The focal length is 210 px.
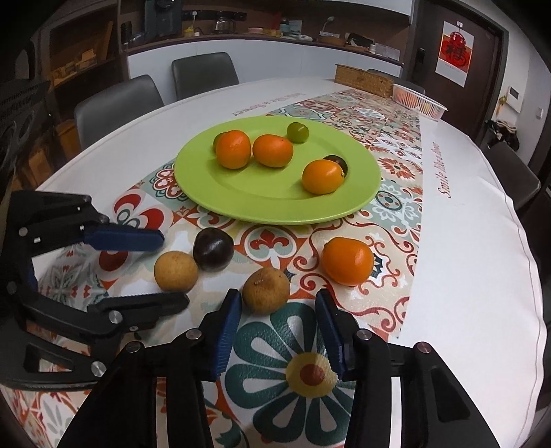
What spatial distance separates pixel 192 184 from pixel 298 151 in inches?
5.38

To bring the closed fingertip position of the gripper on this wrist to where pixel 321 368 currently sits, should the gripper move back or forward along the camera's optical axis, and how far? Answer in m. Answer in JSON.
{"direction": "back", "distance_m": 0.026}

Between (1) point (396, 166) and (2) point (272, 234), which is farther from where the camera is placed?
(1) point (396, 166)

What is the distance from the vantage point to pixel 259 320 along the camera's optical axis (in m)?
0.121

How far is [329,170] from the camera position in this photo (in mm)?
168

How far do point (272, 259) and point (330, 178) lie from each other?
0.269ft

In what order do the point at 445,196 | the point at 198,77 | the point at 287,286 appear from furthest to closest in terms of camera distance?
the point at 198,77
the point at 445,196
the point at 287,286

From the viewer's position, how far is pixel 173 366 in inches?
2.18

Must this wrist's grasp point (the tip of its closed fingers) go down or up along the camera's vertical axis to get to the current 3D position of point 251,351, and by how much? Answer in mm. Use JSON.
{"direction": "down", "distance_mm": 29}

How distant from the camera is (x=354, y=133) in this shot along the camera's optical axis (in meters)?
0.315

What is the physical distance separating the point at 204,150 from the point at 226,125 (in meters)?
0.066

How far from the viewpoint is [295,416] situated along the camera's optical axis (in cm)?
8.4

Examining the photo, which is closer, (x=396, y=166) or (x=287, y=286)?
(x=287, y=286)

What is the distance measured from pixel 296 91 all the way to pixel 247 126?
0.386 m

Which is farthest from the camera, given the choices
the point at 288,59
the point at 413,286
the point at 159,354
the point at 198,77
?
the point at 288,59

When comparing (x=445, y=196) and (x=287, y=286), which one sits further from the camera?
(x=445, y=196)

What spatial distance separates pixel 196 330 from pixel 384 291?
0.411 ft

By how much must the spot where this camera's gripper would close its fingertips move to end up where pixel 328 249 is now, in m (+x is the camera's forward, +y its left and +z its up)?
(0.005, -0.031, 0.029)

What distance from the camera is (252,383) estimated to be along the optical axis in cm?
9.6

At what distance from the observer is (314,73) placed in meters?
1.514

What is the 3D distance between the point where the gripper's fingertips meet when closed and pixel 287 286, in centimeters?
1.6

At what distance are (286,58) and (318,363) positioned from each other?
1939mm

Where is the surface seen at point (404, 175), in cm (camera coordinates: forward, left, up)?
(24.3, -17.0, 8.4)

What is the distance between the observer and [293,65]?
4.603 feet

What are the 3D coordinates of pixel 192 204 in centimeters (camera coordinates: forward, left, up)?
(18.2, 7.9, 3.0)

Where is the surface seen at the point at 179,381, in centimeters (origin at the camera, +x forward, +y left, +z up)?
(5.0, 3.1, -4.5)

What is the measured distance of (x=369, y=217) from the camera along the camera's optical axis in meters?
0.184
